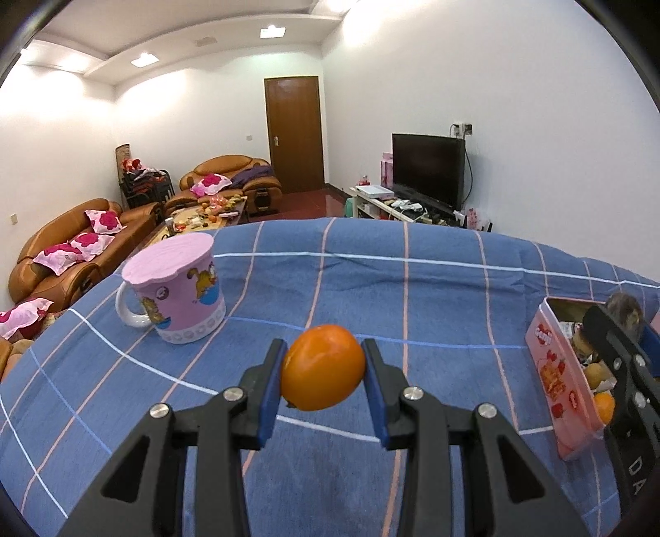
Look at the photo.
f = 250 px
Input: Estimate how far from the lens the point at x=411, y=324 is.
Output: Around 22.5 cm
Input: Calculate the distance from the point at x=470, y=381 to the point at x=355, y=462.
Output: Around 11.1 cm
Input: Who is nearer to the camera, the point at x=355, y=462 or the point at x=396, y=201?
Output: The point at x=355, y=462
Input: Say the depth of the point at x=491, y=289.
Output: Around 22.1 cm
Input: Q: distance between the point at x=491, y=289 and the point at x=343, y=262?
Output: Around 16.4 cm
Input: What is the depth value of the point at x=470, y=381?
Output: Around 16.6 cm
